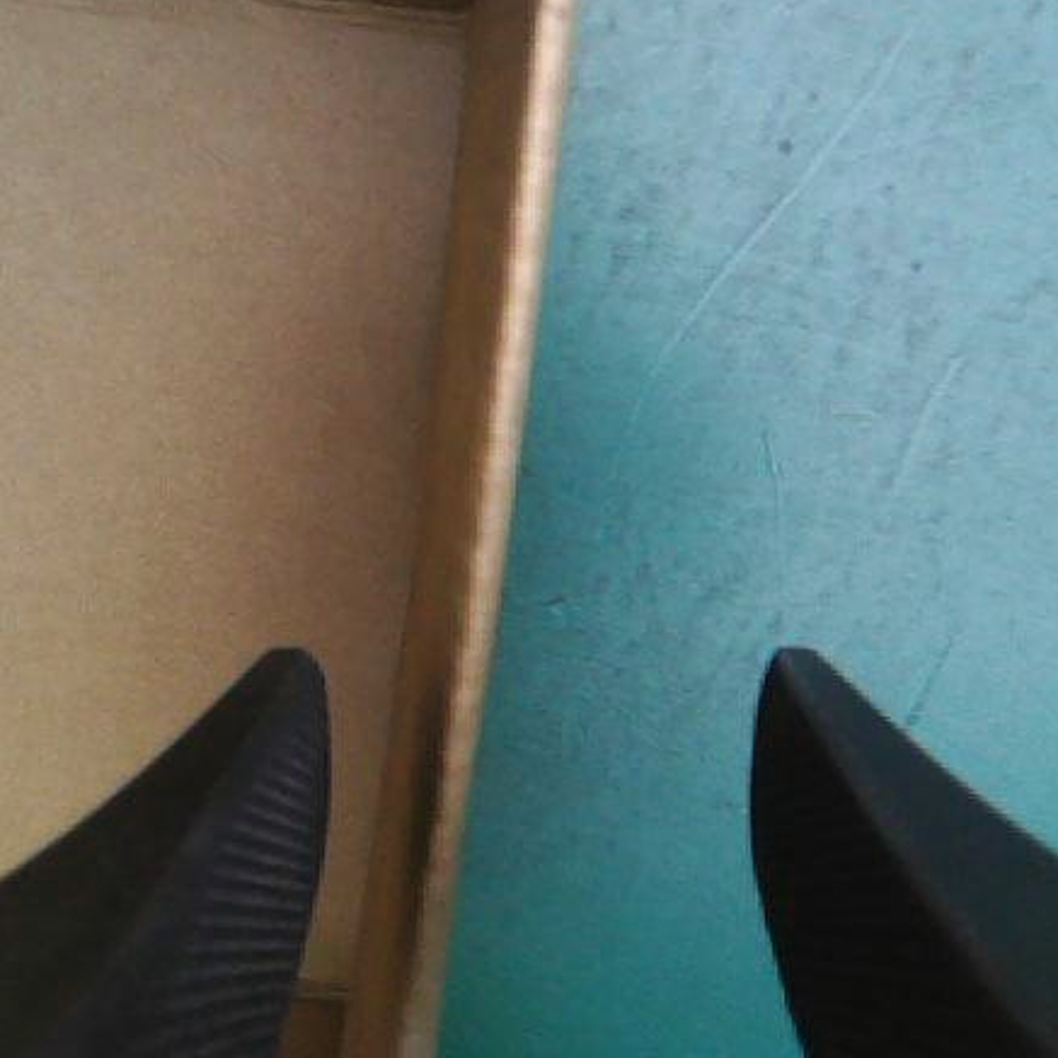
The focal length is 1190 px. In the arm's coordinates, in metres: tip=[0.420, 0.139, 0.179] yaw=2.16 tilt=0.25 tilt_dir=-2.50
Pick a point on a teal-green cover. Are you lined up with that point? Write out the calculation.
Teal-green cover: at (911, 332)
Going straight down, the gripper lands at: (533, 539)
Gap right in the picture ~ 0.066 m
Gap up in the picture ~ 0.039 m
Picture right, in the arm's axes = (cos(yaw), sin(yaw)) = (cos(2.16), sin(2.16)) = (-0.556, 0.831)
Picture up, in the arm's axes = (-sin(yaw), cos(yaw)) = (-0.831, -0.556)
Move = gap right * picture right + gap up * picture up = 0.066 * (-0.556, 0.831) + 0.039 * (-0.831, -0.556) = (-0.069, 0.033) m
Target = tip + move = (0.420, 0.139) + (-0.069, 0.033) = (0.351, 0.172) m
Distance to move = sqrt((-0.069)**2 + 0.033**2) = 0.076 m
Lined up (within 0.02 m)? 0.076 >= 0.02, so no
